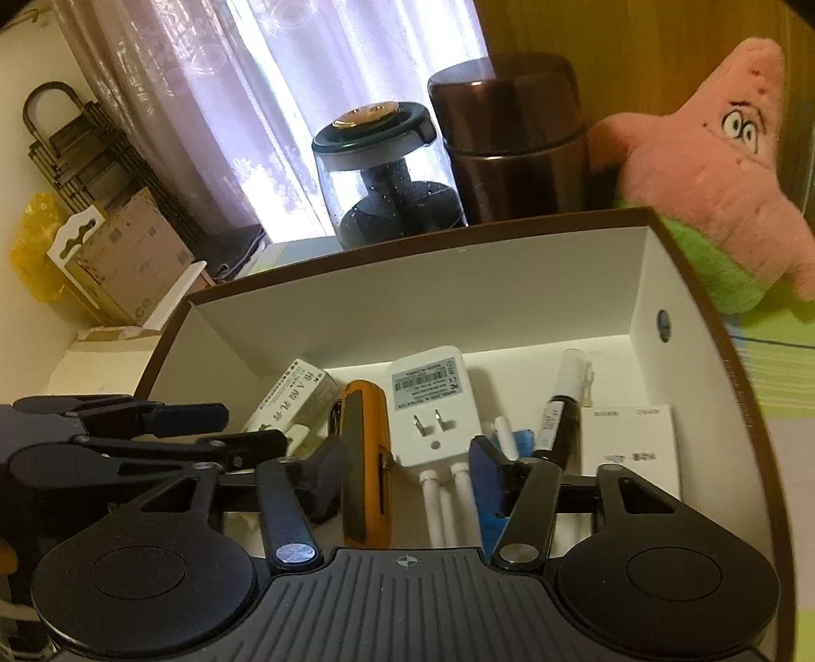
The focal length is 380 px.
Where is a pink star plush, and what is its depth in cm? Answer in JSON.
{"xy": [700, 164], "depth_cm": 18.0}
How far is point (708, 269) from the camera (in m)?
0.209
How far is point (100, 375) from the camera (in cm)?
105.1
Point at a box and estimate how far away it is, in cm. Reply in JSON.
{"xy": [134, 258], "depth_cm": 116.7}
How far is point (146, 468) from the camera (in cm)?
11.1
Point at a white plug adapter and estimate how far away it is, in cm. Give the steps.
Pixel: (434, 421)
Edge pixels: (389, 424), (474, 402)
Span in the image = √((474 - 389)² + (424 - 402)²) = 88 px
Physical span ≈ 5.6 cm
Distance = focal length × physical span / span in the image = 380 × 5.6 / 88 = 24.2 cm
